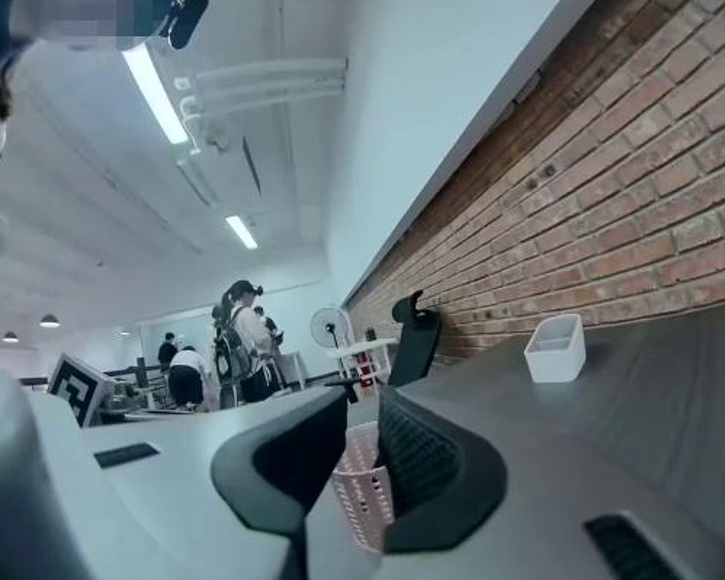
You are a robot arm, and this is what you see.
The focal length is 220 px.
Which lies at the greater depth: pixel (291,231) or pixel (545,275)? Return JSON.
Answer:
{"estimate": "pixel (291,231)"}
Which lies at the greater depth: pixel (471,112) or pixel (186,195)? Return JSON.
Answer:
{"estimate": "pixel (186,195)"}
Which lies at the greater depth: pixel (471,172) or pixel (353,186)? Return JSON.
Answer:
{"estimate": "pixel (353,186)"}
